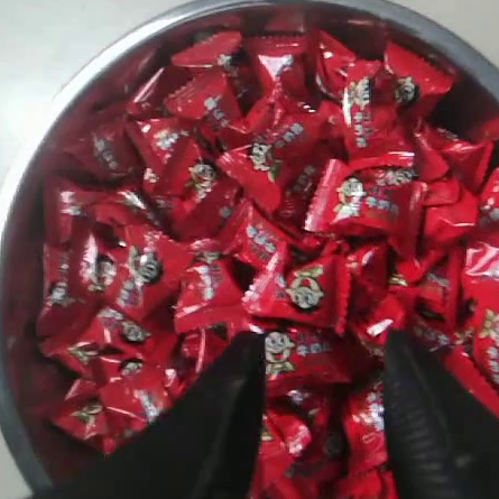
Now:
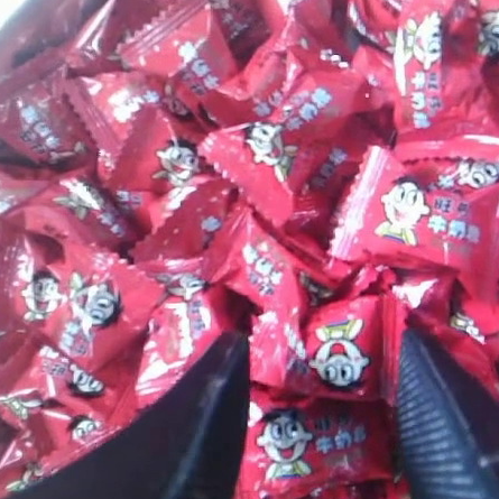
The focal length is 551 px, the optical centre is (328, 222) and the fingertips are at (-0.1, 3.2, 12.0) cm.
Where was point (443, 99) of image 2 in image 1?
[373, 127]
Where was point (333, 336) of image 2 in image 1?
[302, 275]
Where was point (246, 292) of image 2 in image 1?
[248, 259]
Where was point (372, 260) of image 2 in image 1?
[332, 230]
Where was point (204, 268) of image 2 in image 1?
[219, 244]
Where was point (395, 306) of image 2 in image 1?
[347, 260]
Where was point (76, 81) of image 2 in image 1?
[133, 123]
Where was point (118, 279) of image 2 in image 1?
[161, 250]
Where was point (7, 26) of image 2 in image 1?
[86, 86]
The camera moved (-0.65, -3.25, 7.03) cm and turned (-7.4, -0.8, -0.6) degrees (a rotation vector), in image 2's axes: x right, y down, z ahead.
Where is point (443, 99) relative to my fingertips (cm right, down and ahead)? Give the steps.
In image 1: (373, 127)
Lens distortion: small
Corrected for the turn = (373, 127) rotated by (7.4, 0.8, 0.6) degrees = (384, 52)
Shift in x = 384 - 443 = -59 px
Pixels from centre = 384 - 328 = 56 px
Depth = (focal length × move right - pixels from centre × move ahead) / shift = (551 × (-0.65) - 56 × 7.03) / (-59) = (-358.15 - 393.68) / (-59) = -751.83 / (-59) = 12.7 cm
Right of the camera = (x - centre x) × depth / focal length = (443 - 328) × 12.7 / 551 = 2.7 cm
Down from the camera = (y - centre y) × depth / focal length = (99 - 222) × 12.7 / 551 = -2.8 cm
From the fingertips = (right, down, depth) - fingertips = (2.7, -2.8, 12.7) - (-0.1, 3.2, 12.0) = (2.8, -6.0, 0.7) cm
Between the fingers? no
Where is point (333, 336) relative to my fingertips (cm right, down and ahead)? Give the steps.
In image 1: (302, 275)
Lens distortion: small
Corrected for the turn = (302, 275) rotated by (7.4, 0.8, 0.6) degrees = (310, 203)
Shift in y = 203 - 336 = -133 px
Pixels from centre = 203 - 222 = -19 px
Depth = (focal length × move down - pixels from centre × move ahead) / shift = (551 × (-3.25) - (-19) × 7.03) / (-133) = (-1790.75 - (-133.57)) / (-133) = -1657.18 / (-133) = 12.5 cm
Right of the camera = (x - centre x) × depth / focal length = (333 - 328) × 12.5 / 551 = 0.1 cm
Down from the camera = (y - centre y) × depth / focal length = (336 - 222) × 12.5 / 551 = 2.6 cm
From the fingertips = (right, down, depth) - fingertips = (0.1, 2.6, 12.5) - (-0.1, 3.2, 12.0) = (0.2, -0.6, 0.5) cm
Between the fingers? maybe
